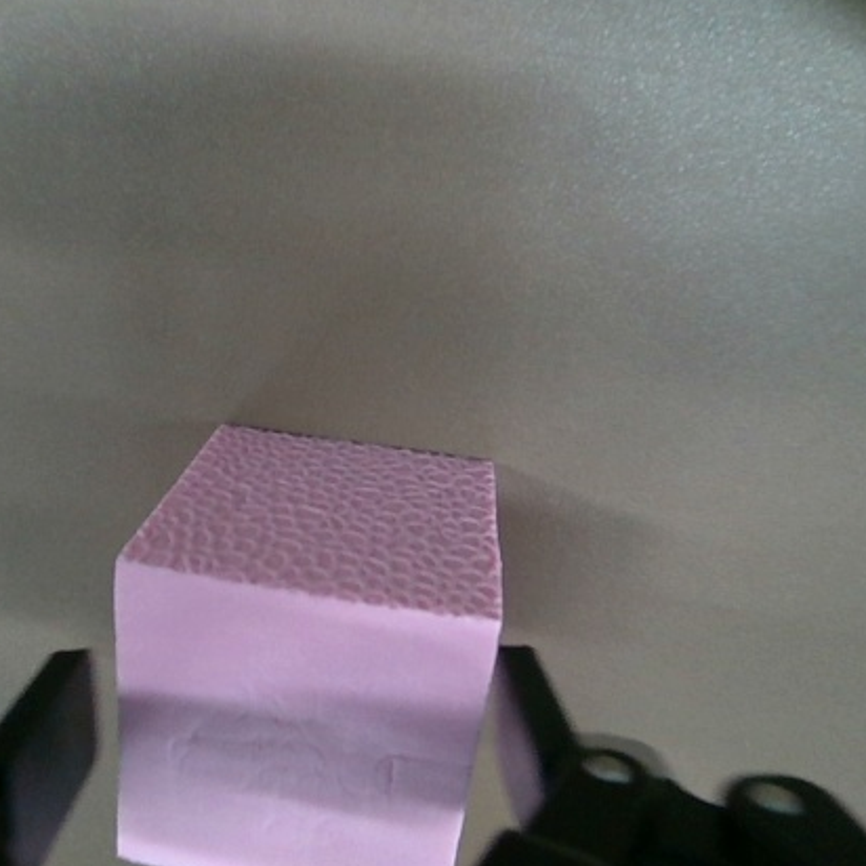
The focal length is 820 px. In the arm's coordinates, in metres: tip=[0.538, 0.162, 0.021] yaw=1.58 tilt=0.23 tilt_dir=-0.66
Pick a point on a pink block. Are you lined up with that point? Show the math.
Pink block: pixel (310, 648)
Where the gripper would land: (294, 673)
Gap right in the image: about 0.010 m
Gap up in the image: about 0.030 m
Image right, in the arm's axes = (cos(yaw), sin(yaw)) = (cos(1.58), sin(1.58)) = (-0.009, 1.000)
Image up, in the arm's axes = (-sin(yaw), cos(yaw)) = (-1.000, -0.009)
Move = gap right * image right + gap up * image up = 0.010 * (-0.009, 1.000) + 0.030 * (-1.000, -0.009) = (-0.030, 0.010) m
Goal = tip + move = (0.538, 0.162) + (-0.030, 0.010) = (0.508, 0.172) m
Length of the move = sqrt((-0.030)^2 + 0.010^2) = 0.032 m
Lined up (within 0.02 m)? 0.032 >= 0.02, so no
